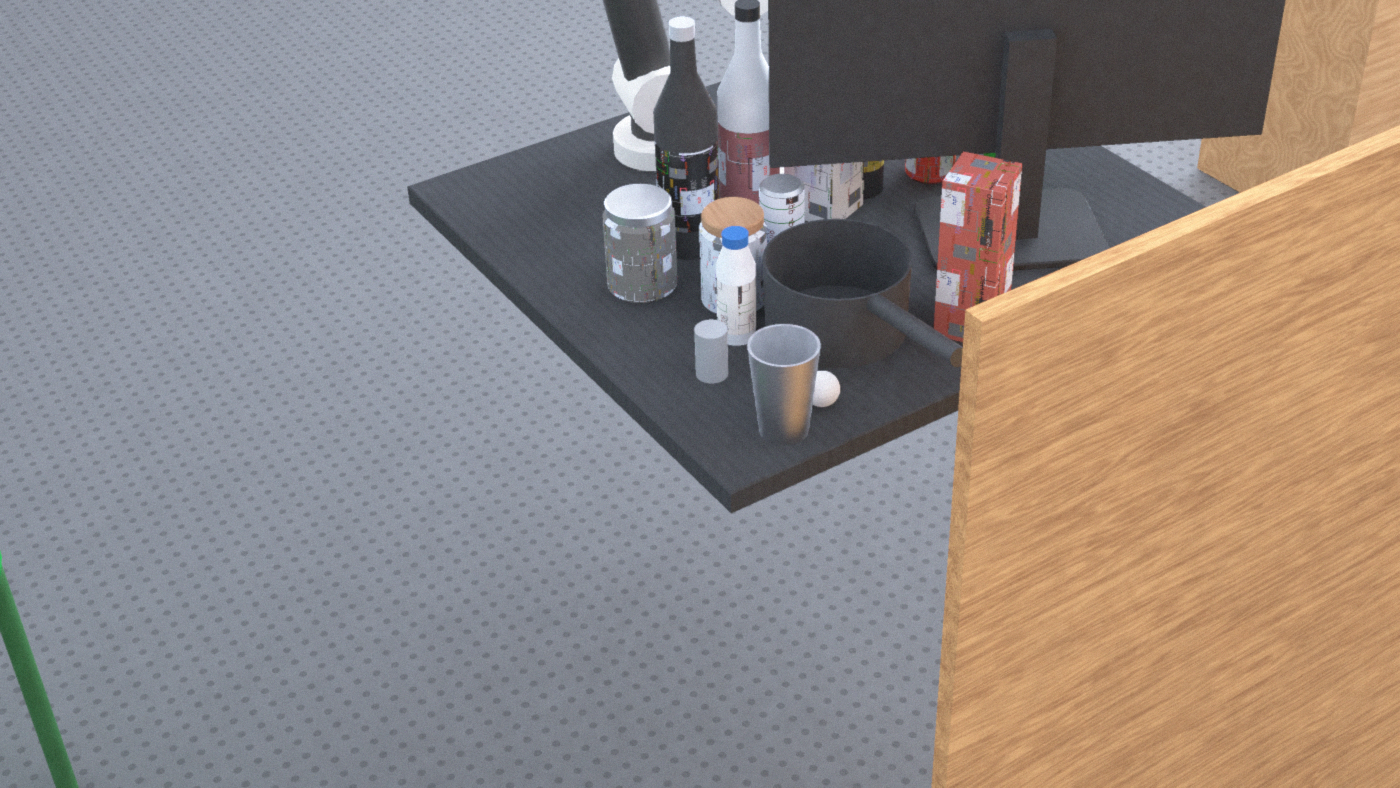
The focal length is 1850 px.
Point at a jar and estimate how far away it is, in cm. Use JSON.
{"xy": [640, 243], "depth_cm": 215.5}
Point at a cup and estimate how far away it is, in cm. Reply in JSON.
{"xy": [783, 381], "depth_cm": 192.6}
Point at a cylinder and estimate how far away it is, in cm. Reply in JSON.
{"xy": [711, 351], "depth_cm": 205.5}
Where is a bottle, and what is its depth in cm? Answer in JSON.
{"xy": [736, 286], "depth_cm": 208.9}
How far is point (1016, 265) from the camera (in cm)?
224.0
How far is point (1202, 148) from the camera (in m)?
3.733
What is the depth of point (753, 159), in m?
2.251
